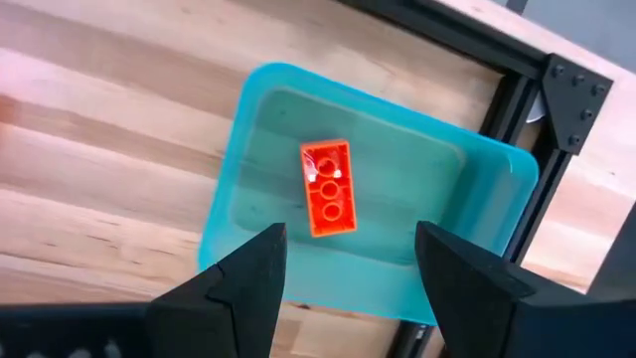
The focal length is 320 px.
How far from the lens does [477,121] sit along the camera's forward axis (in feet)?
0.848

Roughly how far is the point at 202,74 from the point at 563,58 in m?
0.259

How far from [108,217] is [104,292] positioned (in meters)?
0.060

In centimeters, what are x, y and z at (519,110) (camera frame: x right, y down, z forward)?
(14.8, -5.2, 24.2)

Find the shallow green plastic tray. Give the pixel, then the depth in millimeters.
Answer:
(488, 189), 238 millimeters

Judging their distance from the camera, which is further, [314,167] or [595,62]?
[595,62]

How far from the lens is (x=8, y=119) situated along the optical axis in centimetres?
20.0

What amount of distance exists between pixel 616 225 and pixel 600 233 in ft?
0.061

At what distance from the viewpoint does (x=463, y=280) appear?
0.075m

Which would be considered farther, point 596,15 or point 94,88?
point 596,15

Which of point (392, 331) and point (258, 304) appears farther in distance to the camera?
point (392, 331)

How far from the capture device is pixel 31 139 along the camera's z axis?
204 mm

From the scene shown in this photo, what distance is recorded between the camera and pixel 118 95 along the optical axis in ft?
0.682

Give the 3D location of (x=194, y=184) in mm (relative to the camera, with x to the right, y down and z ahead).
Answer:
(-93, 4, 230)

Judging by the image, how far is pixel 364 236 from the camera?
0.867ft

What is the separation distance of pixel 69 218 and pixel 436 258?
0.804 ft

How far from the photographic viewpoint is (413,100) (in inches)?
9.64

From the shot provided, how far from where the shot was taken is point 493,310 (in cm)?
6.5
